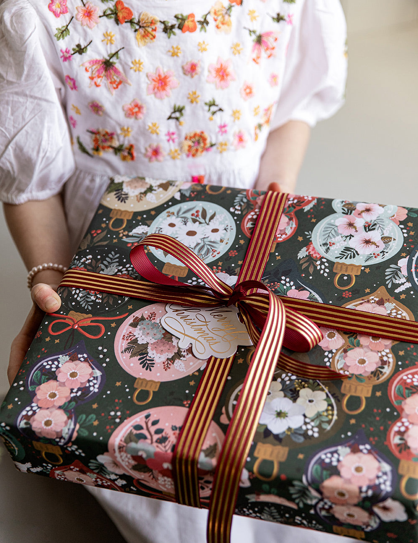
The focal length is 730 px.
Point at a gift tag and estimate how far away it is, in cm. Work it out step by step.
Location: (206, 329)
Edges: (162, 318), (251, 341)
Size in pixels = sqrt((251 - 162)**2 + (341 - 318)**2) = 92 px
Actual size ~ 7.9 cm
Depth = focal length * actual size / size in pixels = 730 * 7.9 / 92 = 62.7 cm
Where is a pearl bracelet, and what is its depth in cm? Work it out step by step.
Location: (42, 269)
Edges: (27, 277), (61, 264)
Size in pixels = sqrt((61 - 27)**2 + (277 - 264)**2) = 36 px
Actual size ~ 3.9 cm
Depth = focal length * actual size / size in pixels = 730 * 3.9 / 36 = 79.1 cm
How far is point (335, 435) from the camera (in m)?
0.563
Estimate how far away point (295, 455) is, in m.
0.559
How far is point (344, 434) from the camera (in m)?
0.563
